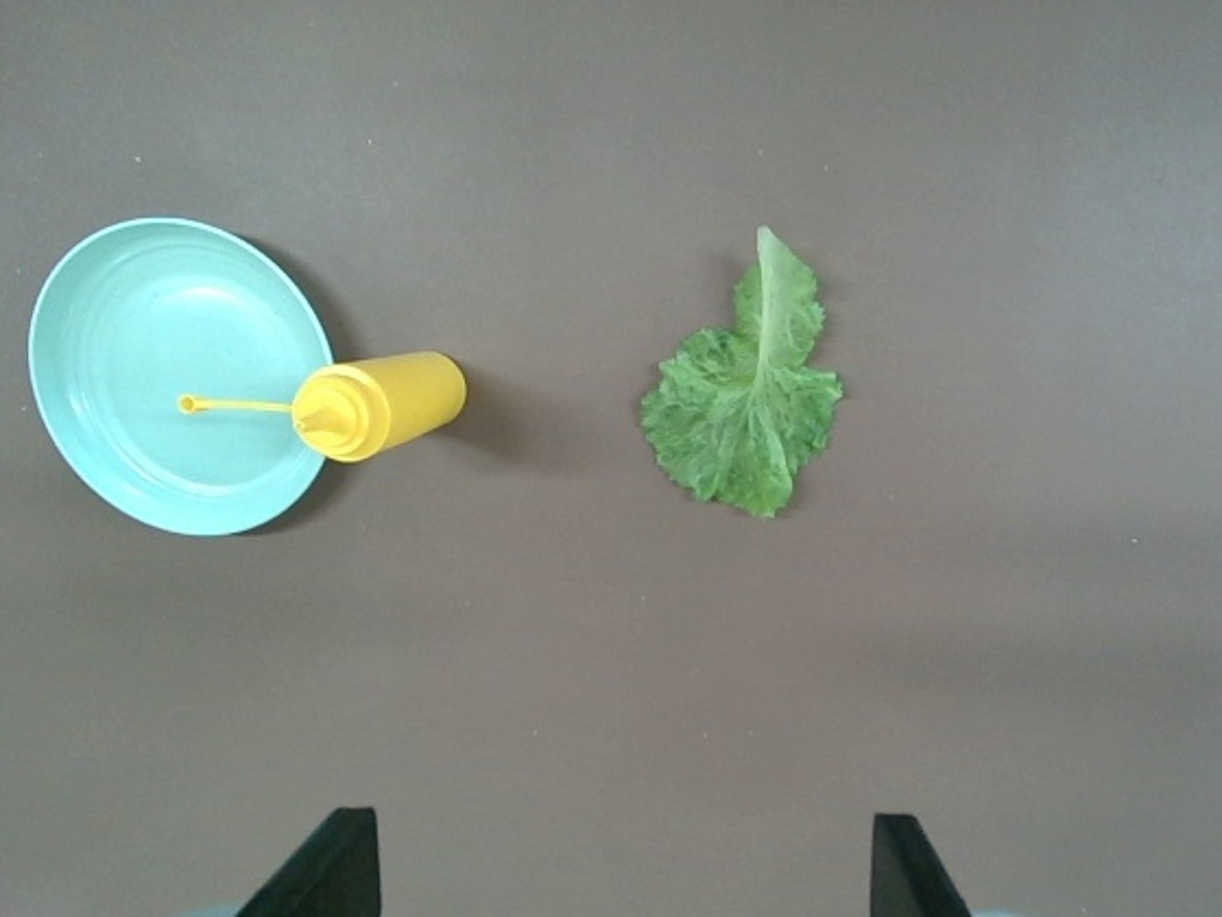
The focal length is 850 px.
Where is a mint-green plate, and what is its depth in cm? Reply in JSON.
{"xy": [116, 352], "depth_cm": 54.4}
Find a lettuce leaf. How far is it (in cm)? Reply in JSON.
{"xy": [747, 407], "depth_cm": 52.7}
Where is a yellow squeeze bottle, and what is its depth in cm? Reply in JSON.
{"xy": [389, 402], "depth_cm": 42.1}
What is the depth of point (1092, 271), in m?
0.511
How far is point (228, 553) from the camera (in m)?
0.583
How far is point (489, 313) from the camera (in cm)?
53.4
